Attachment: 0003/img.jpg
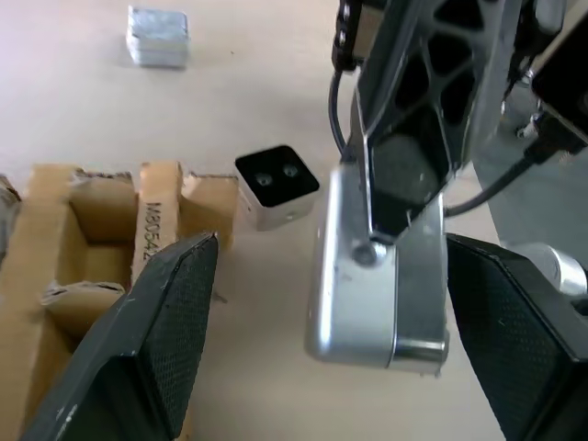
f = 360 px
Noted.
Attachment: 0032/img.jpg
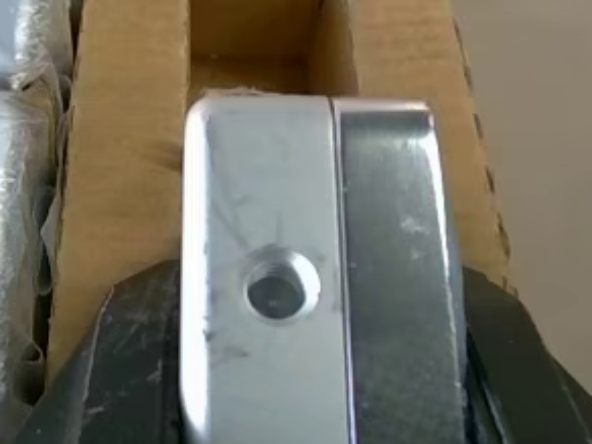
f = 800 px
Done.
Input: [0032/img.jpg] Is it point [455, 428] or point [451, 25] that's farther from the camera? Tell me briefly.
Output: Comparing point [455, 428] with point [451, 25], the object at greater depth is point [451, 25].
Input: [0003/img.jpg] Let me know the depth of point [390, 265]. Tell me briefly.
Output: Point [390, 265] sits 76 millimetres from the camera.
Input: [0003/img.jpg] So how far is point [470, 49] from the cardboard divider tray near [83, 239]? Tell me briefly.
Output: The distance from point [470, 49] to the cardboard divider tray near [83, 239] is 166 millimetres.
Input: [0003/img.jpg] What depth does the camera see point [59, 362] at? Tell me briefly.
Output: Point [59, 362] sits 131 millimetres from the camera.
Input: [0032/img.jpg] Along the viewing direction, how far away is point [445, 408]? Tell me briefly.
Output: Point [445, 408] is at a depth of 69 millimetres.
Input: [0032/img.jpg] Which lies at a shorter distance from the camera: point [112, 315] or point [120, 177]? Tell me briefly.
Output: Point [112, 315] and point [120, 177] differ in depth, and the closer of them is point [112, 315].
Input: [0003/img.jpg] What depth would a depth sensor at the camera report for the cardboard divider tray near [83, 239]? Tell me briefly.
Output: The depth of the cardboard divider tray near [83, 239] is 163 millimetres.
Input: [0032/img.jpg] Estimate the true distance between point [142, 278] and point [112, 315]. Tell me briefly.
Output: Straight-line distance, point [142, 278] to point [112, 315]: 14 millimetres.
